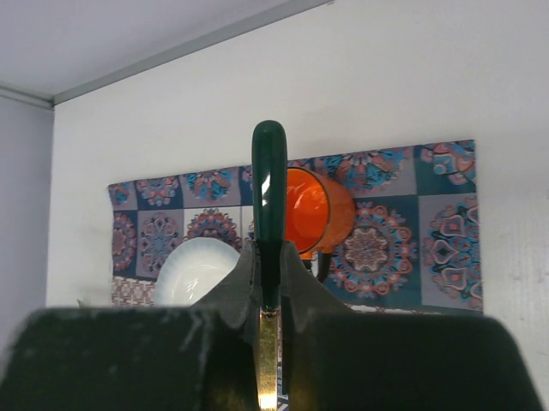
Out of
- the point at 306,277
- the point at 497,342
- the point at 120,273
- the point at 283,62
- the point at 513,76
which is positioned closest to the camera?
the point at 497,342

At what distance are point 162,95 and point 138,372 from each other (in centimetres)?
61.5

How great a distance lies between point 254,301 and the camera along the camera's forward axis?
83 mm

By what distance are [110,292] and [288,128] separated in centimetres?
46.3

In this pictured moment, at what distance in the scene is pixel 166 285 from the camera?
49.3 cm

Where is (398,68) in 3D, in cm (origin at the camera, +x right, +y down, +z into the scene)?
(13.7, -15.6, 36.9)

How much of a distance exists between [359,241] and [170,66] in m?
0.44

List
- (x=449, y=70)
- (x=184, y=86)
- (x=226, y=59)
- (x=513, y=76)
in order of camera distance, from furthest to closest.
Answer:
(x=184, y=86)
(x=226, y=59)
(x=449, y=70)
(x=513, y=76)

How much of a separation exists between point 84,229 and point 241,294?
2.339ft

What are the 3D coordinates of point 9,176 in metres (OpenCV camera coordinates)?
(-0.619, -0.072, 0.766)

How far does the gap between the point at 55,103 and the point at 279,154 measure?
879 millimetres

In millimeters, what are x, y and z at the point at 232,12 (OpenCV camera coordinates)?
(-63, -287, 485)

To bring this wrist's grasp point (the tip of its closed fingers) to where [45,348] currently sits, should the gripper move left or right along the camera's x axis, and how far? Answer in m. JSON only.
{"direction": "left", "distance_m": 0.021}

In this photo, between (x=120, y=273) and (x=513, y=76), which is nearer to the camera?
(x=513, y=76)

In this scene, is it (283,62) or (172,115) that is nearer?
(283,62)

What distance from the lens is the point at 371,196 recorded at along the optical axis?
1.243ft

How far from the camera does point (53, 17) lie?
0.50m

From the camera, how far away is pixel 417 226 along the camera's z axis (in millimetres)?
351

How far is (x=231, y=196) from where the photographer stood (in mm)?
482

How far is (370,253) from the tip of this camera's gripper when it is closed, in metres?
0.25

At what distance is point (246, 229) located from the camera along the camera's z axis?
467mm

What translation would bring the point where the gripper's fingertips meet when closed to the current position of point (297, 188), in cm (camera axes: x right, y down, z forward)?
(2.7, -4.0, 24.5)

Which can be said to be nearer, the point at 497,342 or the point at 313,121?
the point at 497,342

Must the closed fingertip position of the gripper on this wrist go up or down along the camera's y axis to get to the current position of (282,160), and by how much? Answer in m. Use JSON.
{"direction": "up", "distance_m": 0.037}

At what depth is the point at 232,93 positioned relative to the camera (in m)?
0.49

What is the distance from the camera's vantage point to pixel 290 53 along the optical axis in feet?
1.46

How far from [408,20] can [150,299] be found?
548 millimetres
